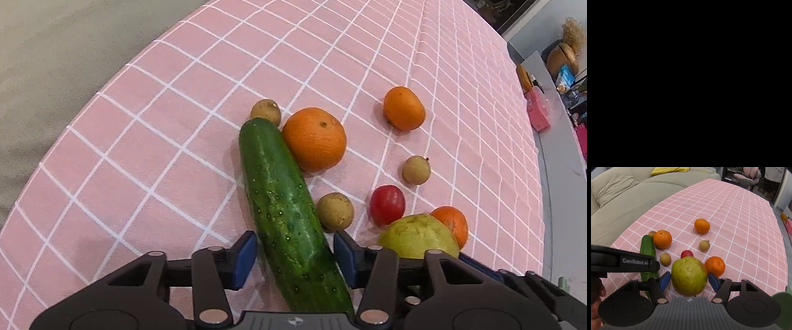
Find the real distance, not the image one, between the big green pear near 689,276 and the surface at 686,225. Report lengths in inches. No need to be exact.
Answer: 8
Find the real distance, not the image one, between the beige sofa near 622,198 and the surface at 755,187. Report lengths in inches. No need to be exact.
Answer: 156
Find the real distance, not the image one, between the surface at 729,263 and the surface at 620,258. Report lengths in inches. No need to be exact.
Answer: 8
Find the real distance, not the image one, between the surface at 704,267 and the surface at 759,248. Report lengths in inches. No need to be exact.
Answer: 9
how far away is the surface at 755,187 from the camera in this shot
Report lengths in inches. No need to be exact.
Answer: 88
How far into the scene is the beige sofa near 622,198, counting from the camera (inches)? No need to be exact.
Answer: 17
